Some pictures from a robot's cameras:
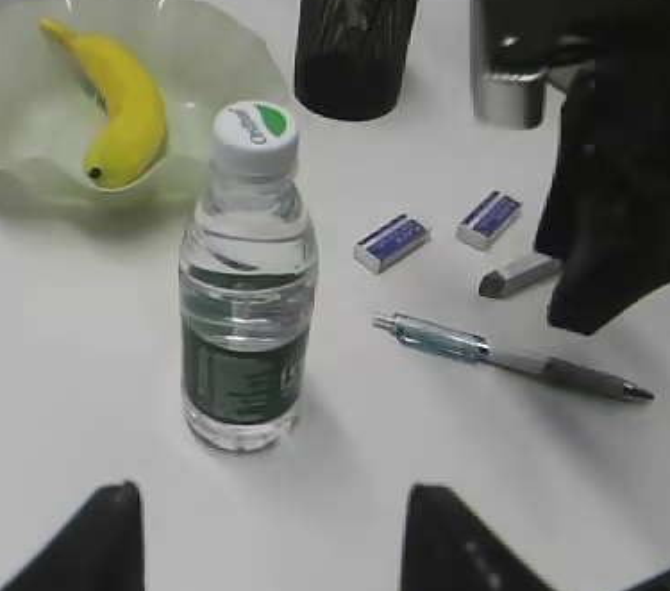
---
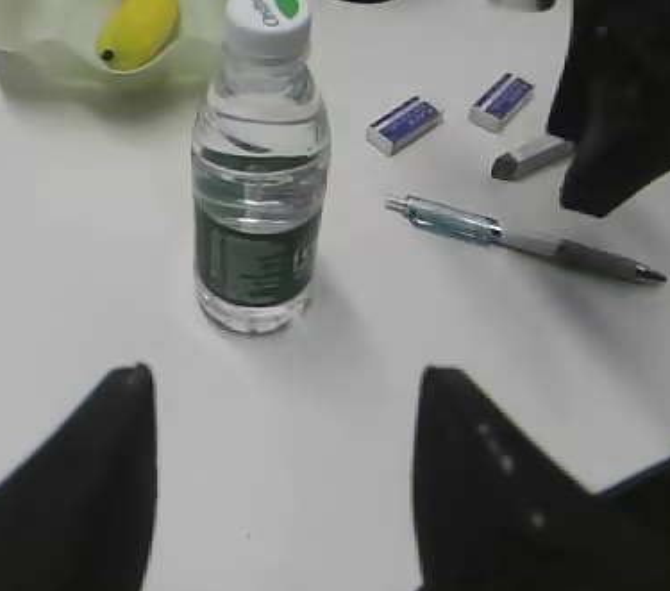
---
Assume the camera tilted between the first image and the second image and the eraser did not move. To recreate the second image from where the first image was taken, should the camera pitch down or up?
down

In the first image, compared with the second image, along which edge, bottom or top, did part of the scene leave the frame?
bottom

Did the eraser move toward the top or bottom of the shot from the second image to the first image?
bottom

